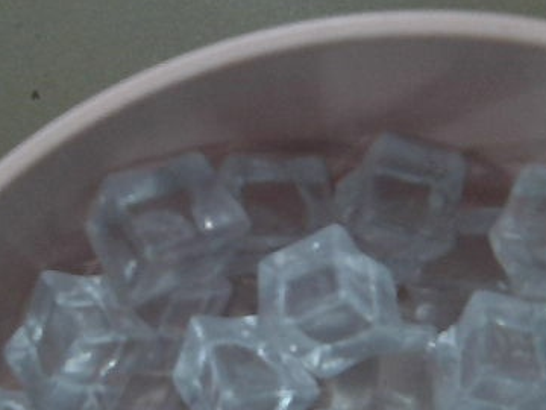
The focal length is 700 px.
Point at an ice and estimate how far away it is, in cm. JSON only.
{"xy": [246, 394], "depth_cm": 15.2}
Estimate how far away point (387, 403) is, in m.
0.155
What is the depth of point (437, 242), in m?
0.145
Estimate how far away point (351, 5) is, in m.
0.194
